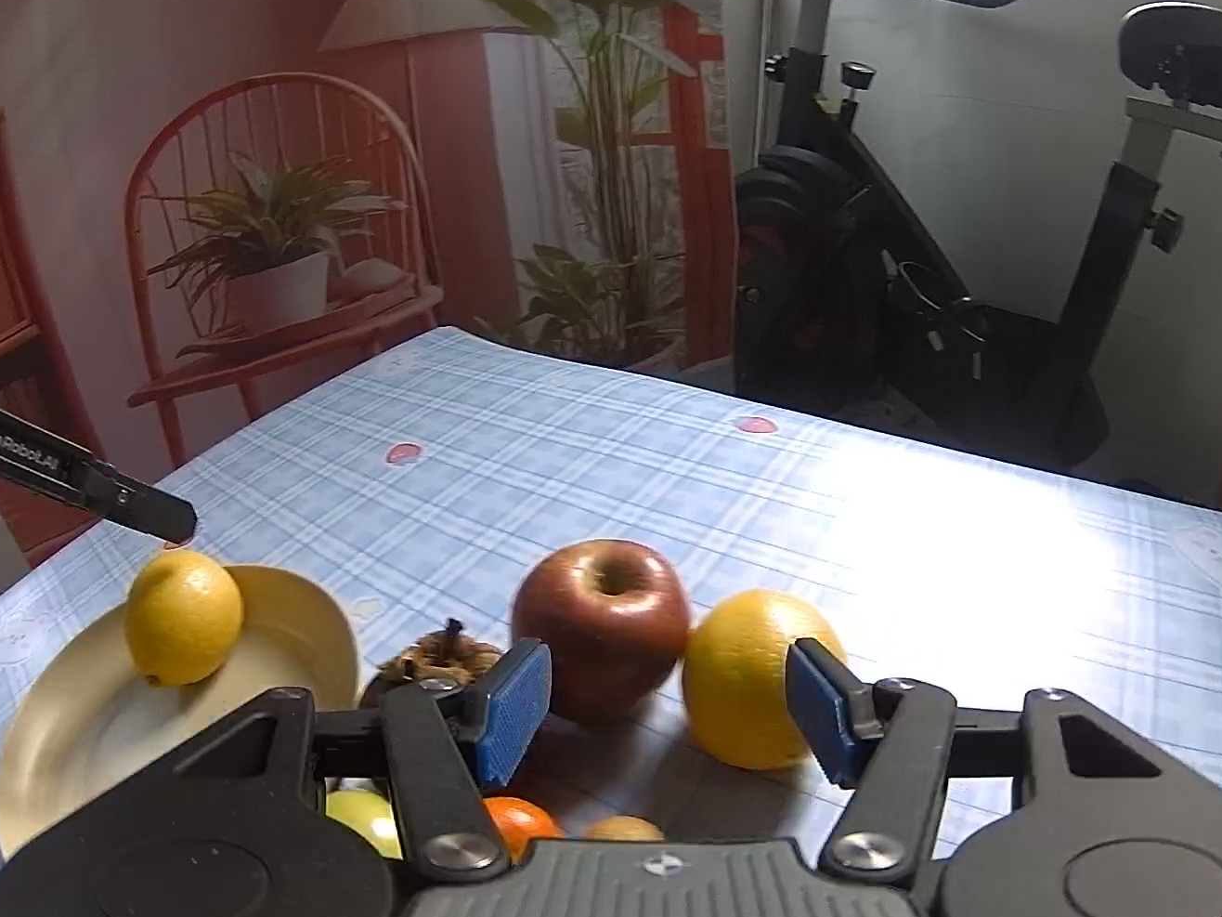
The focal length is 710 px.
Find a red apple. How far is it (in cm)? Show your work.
Position in the image: (603, 611)
Opposite edges: (561, 548), (646, 699)
Apparent size = sqrt((646 - 561)**2 + (699 - 548)**2) = 173 px
Real size ~ 5.6 cm
Depth = focal length * real size / apparent size = 710 * 5.6 / 173 = 23.0 cm
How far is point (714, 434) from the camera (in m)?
0.414
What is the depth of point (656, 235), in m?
1.061
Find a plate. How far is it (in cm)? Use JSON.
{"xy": [112, 750], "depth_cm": 21.4}
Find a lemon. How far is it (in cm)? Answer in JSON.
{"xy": [183, 616], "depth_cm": 23.2}
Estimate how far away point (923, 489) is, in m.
0.348
